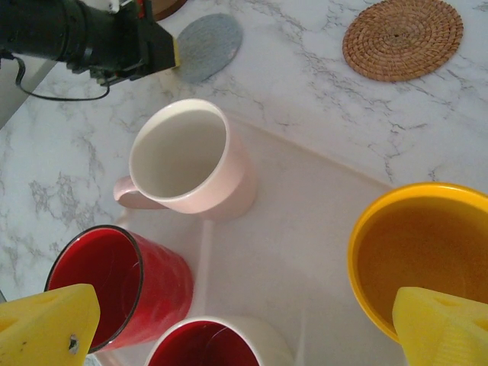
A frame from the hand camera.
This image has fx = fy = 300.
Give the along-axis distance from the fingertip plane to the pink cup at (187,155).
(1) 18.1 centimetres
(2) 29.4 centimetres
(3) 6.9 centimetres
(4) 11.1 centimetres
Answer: (1) 18.1 centimetres
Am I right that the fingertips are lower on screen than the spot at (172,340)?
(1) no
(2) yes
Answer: (1) no
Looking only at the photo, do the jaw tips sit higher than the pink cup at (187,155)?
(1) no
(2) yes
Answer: (1) no
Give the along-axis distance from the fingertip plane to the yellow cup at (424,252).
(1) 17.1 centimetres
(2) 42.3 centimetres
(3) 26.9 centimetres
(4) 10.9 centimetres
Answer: (4) 10.9 centimetres
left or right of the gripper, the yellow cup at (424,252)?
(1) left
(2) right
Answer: (2) right
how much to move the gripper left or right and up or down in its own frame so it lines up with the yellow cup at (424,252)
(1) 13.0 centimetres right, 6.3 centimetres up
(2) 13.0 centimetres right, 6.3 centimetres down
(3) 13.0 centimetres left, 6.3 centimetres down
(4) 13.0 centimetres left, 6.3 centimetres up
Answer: (2) 13.0 centimetres right, 6.3 centimetres down
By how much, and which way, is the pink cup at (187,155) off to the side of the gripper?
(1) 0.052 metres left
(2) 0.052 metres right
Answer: (1) 0.052 metres left
